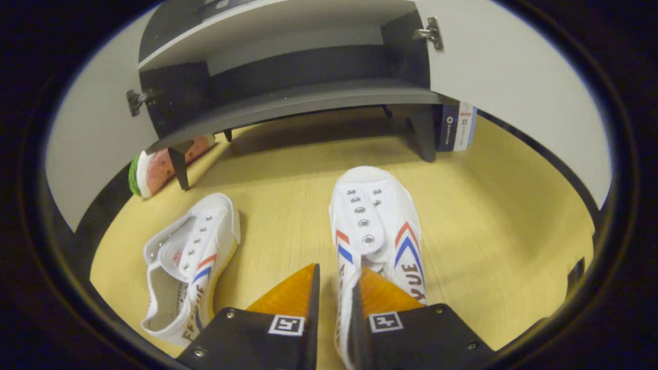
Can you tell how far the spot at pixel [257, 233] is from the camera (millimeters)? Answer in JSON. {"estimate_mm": 208}
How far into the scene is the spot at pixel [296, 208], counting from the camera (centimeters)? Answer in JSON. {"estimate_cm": 23.4}
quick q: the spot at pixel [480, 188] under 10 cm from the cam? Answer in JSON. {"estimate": false}
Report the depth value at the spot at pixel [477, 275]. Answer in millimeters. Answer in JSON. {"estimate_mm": 121}
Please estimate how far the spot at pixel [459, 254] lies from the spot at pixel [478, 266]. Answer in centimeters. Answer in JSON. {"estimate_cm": 2.7}
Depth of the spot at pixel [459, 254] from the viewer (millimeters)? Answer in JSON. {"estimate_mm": 145}
